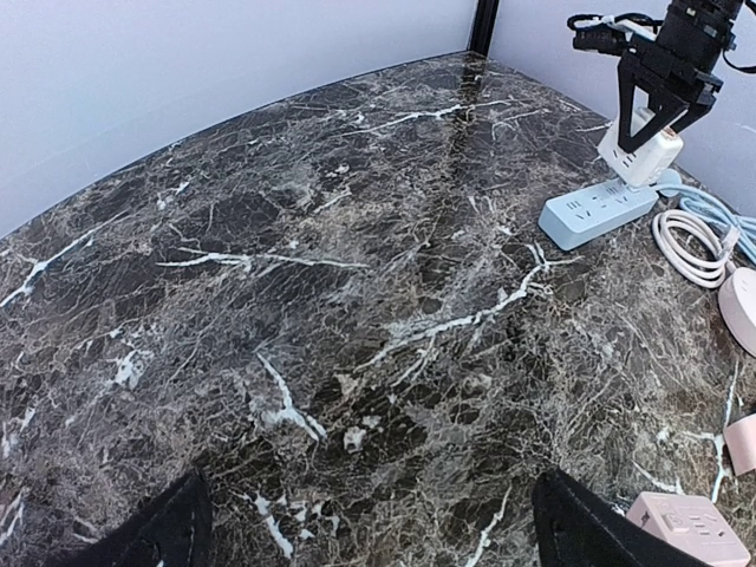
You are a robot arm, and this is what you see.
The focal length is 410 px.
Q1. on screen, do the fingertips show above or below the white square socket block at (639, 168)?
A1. below

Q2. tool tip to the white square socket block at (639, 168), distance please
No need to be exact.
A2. 0.35 m

